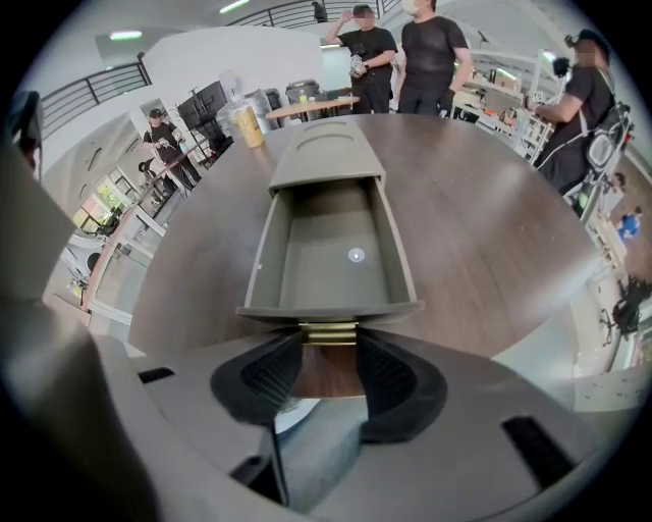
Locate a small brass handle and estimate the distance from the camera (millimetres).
(x=329, y=332), 107mm
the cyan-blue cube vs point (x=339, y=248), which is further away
Can't see any cyan-blue cube
